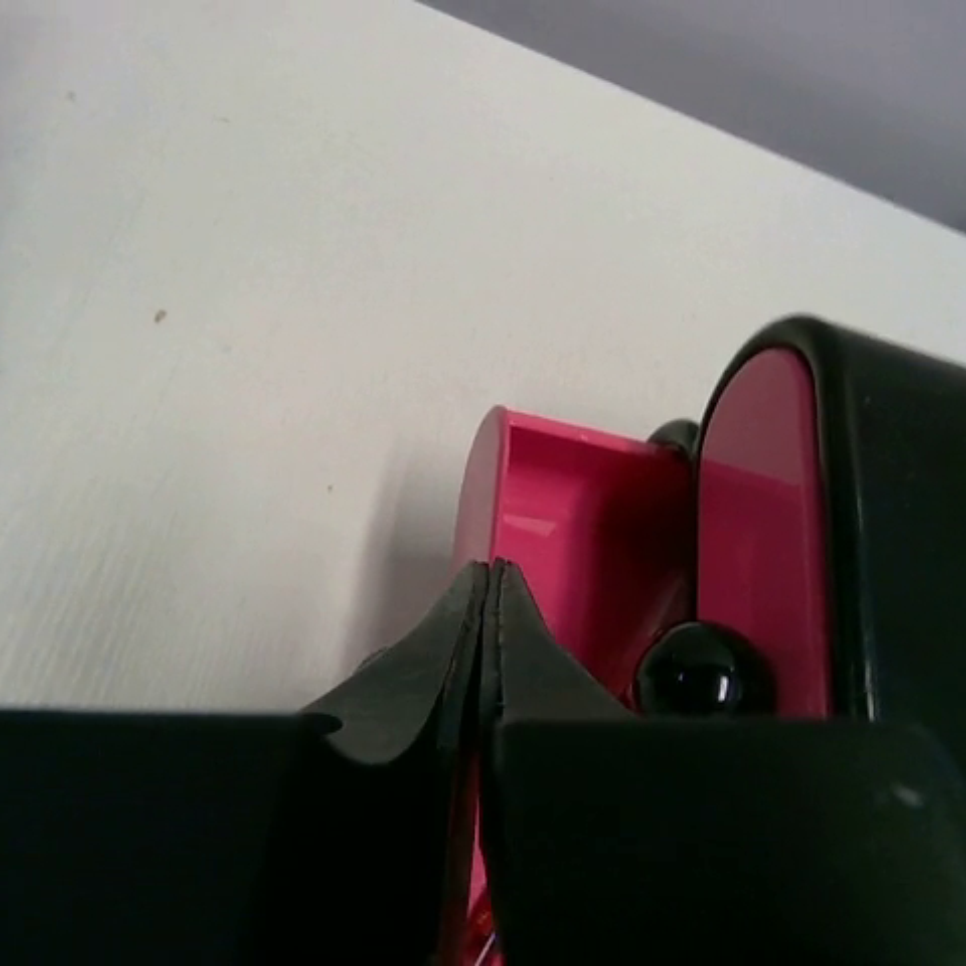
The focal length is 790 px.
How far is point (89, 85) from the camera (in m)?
0.36
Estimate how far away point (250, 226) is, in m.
0.36
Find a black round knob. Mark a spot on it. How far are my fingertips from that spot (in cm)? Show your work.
Where the fingertips would meet: pixel (490, 582), depth ≈ 14.9 cm
Black round knob: pixel (705, 673), depth ≈ 16.4 cm
Ahead = object depth − fingertip depth = 16.4 − 14.9 = 1.5 cm
Right of the fingertips ≈ 4.4 cm
Down from the fingertips ≈ 2.1 cm
Total distance = √(ahead² + right² + down²) = √(1.5² + 4.4² + 2.1²) = 5.1 cm
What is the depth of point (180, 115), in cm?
36.7
